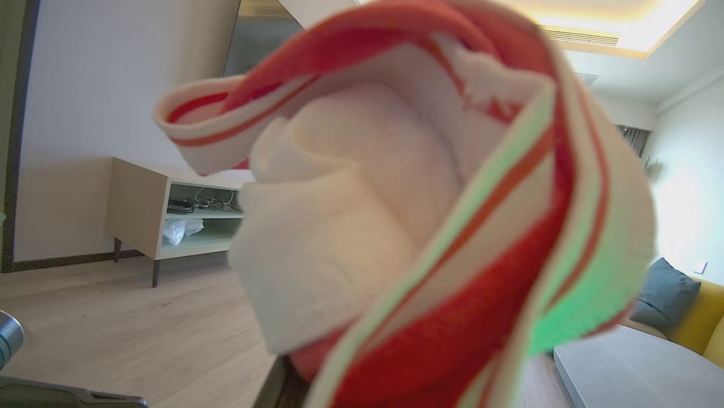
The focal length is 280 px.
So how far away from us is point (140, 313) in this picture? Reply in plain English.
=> The camera sees point (140, 313) at a depth of 103.6 cm.
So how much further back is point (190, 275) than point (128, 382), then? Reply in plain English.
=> From the viewpoint, point (190, 275) is farther than point (128, 382) by approximately 68.3 cm.
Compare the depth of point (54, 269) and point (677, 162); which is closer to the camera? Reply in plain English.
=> When point (54, 269) and point (677, 162) are compared by distance to the camera, the closer is point (54, 269).
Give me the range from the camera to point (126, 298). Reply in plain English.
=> The z-distance from the camera to point (126, 298) is 109.4 cm.
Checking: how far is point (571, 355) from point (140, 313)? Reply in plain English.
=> Measured in 3D, the distance from point (571, 355) to point (140, 313) is 183.0 cm.
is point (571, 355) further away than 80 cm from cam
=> yes
